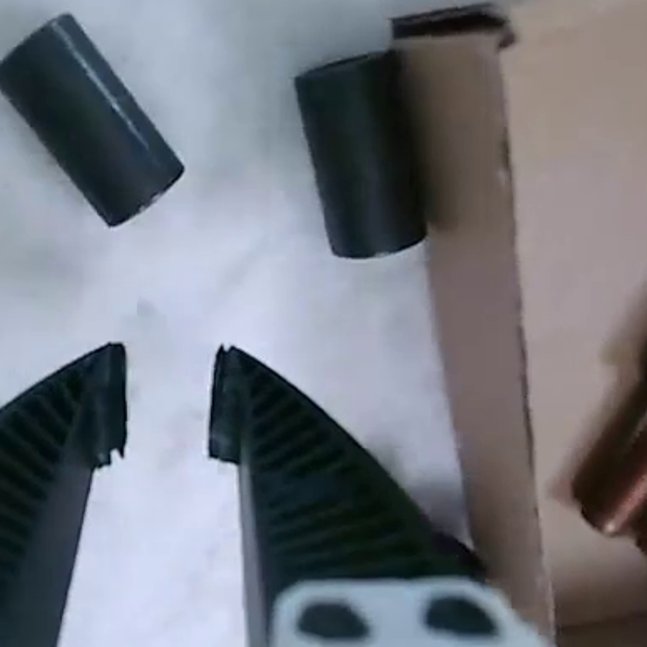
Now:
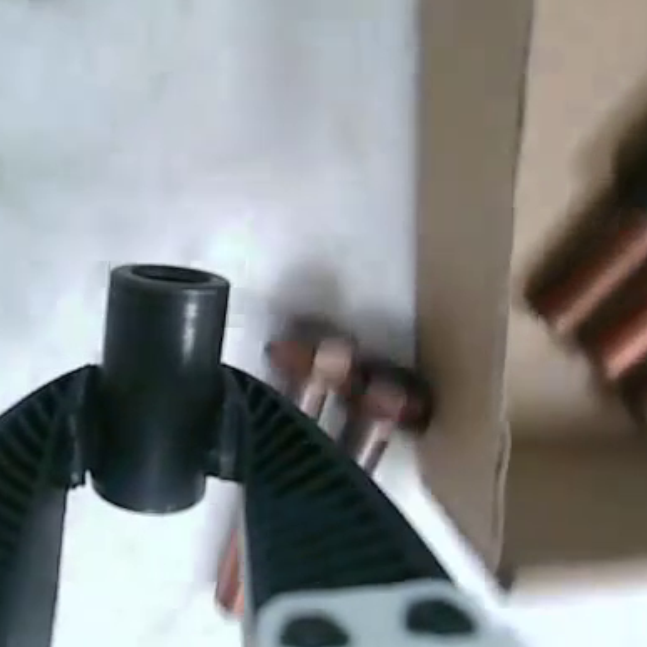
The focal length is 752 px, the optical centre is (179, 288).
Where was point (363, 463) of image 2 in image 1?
hidden
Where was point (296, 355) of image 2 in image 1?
hidden
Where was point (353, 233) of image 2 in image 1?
[403, 405]
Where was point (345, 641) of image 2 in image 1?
on the gripper
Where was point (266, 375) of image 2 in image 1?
hidden
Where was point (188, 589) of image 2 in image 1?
out of view
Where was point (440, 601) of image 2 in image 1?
on the gripper
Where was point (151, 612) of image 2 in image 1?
out of view
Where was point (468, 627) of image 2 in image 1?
on the gripper
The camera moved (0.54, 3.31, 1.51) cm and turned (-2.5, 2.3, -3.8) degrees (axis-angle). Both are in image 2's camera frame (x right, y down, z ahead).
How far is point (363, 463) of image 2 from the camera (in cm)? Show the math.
Same point in image 1: hidden, so can't triangulate
Depth ≈ 15.6 cm
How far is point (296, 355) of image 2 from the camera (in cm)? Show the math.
Same point in image 1: hidden, so can't triangulate
Depth ≈ 14.5 cm
